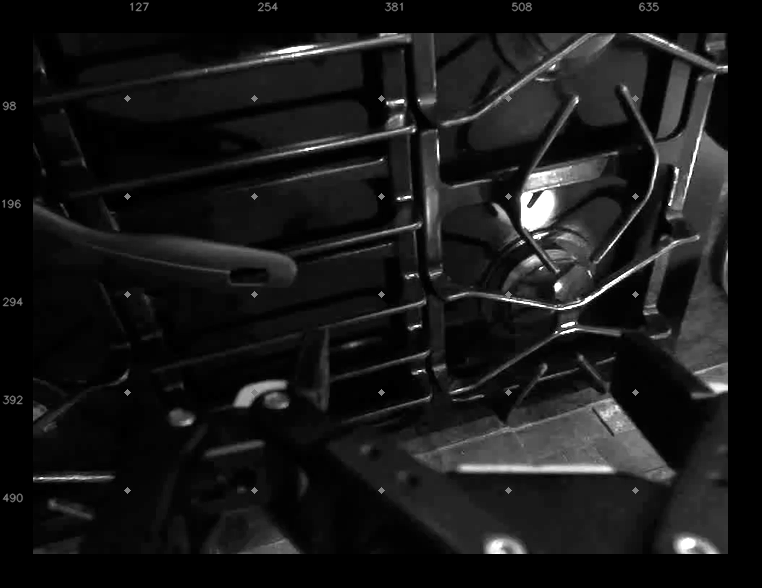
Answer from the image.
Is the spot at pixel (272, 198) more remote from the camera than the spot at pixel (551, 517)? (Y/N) Y
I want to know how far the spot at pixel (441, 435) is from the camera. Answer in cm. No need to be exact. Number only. 53
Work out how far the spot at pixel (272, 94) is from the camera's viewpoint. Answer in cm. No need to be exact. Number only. 32
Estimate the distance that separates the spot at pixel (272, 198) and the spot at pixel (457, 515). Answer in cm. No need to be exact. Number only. 30
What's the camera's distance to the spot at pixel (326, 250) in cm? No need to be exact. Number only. 37
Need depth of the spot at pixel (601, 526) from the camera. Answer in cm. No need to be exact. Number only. 8
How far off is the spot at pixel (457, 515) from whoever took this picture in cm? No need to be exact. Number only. 7
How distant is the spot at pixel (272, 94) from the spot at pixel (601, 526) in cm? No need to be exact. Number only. 30
